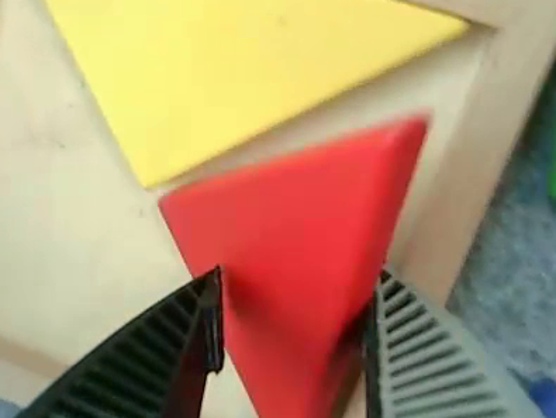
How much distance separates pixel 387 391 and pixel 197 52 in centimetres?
7.0

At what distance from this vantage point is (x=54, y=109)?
13.7 centimetres

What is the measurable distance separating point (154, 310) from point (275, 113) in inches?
1.68

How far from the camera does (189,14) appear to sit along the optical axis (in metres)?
0.119

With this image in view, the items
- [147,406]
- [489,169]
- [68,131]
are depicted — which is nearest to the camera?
[147,406]

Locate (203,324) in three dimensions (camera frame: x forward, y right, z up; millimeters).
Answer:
(115, -13, -21)

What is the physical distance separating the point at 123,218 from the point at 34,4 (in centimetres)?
4.9

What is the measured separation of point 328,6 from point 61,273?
8.5 cm

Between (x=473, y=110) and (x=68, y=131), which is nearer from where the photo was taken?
(x=473, y=110)

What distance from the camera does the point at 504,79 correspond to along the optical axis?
0.111 m

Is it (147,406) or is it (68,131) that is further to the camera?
(68,131)

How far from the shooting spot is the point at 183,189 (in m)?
0.130

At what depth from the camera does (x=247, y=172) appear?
11.6 centimetres

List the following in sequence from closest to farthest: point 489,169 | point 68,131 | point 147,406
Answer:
point 147,406, point 489,169, point 68,131

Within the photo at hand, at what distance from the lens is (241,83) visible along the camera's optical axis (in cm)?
12.0

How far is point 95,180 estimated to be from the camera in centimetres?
13.9

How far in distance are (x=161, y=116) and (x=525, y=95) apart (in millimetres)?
67

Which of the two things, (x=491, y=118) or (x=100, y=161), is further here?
(x=100, y=161)

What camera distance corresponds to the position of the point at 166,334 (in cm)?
10.8

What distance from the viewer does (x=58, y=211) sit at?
0.469 feet

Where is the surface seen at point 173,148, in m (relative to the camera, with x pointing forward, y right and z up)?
(0.126, -0.021, 0.012)

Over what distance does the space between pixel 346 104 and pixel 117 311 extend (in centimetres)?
7.1

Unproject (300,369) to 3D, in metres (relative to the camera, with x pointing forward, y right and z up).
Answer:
(0.123, 0.004, -0.031)
